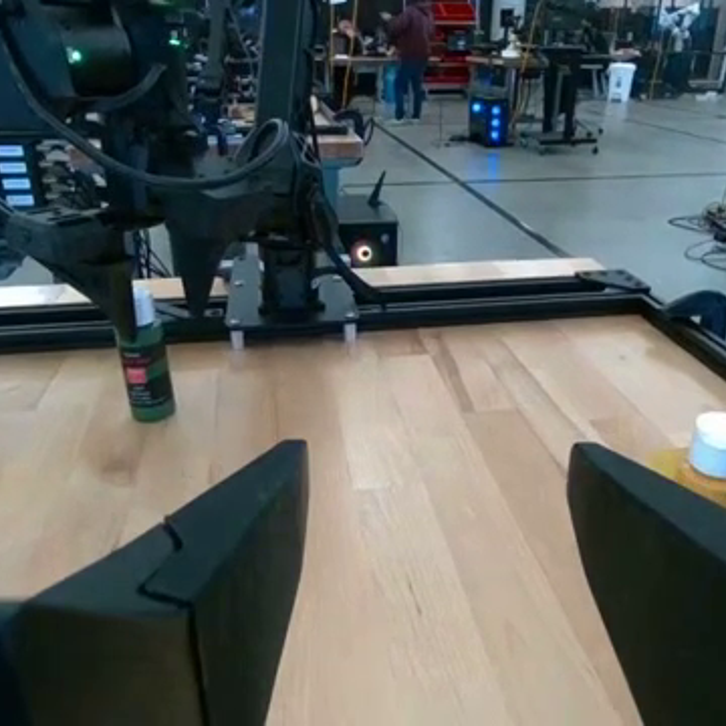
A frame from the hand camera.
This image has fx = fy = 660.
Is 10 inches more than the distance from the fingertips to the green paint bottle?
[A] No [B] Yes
A

